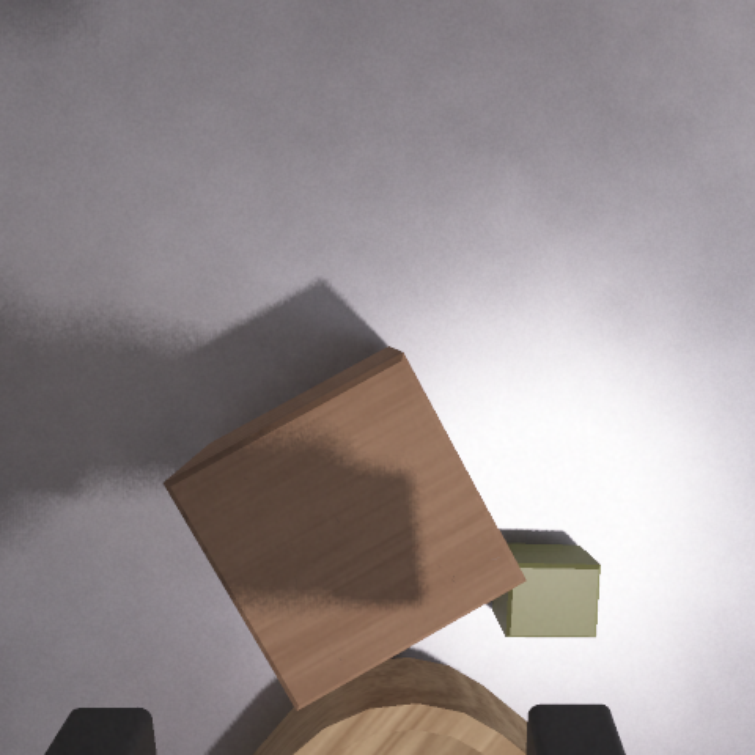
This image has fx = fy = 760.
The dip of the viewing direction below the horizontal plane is 86°.
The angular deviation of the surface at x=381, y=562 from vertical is 90°.
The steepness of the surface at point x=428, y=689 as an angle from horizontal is 90°.
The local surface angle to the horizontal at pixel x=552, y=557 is 89°.
